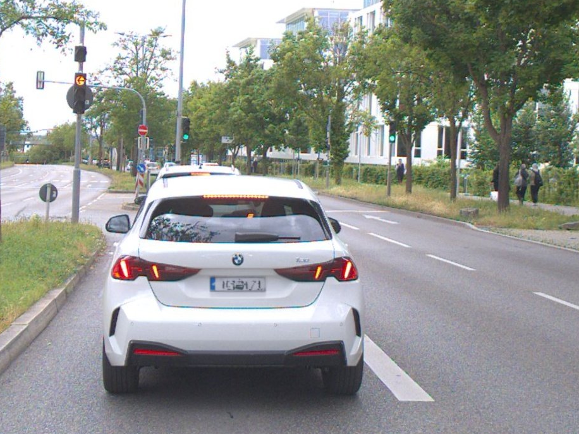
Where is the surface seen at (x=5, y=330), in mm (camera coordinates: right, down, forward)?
(-2457, 941, 8756)

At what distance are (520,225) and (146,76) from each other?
41.7 m

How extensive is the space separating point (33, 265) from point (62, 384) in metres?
5.63

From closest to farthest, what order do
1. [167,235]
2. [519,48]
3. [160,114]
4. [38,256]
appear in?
[167,235], [38,256], [519,48], [160,114]

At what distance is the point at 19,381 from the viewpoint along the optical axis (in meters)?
7.38

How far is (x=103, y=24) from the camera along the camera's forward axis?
15981 mm

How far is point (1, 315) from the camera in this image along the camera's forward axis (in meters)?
9.27

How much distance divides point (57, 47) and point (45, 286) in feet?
15.8

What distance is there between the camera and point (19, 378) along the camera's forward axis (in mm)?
7412

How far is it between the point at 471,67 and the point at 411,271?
1899 centimetres

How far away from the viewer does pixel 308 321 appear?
6505 millimetres

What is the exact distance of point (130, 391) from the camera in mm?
6321

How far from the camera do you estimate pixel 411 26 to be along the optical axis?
32.5 m

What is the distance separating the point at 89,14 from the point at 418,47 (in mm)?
21473

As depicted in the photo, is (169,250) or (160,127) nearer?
(169,250)

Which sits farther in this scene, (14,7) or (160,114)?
(160,114)

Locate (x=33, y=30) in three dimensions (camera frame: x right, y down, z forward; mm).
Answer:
(-4105, -2861, 16088)

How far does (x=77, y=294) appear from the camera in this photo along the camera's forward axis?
12.5 meters

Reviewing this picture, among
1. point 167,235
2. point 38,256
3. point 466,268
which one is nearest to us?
point 167,235

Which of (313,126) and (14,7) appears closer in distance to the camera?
(14,7)

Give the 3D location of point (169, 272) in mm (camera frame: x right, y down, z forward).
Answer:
(-769, 339, 6493)

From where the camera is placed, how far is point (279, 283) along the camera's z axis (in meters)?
6.53

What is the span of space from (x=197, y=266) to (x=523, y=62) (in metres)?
28.2
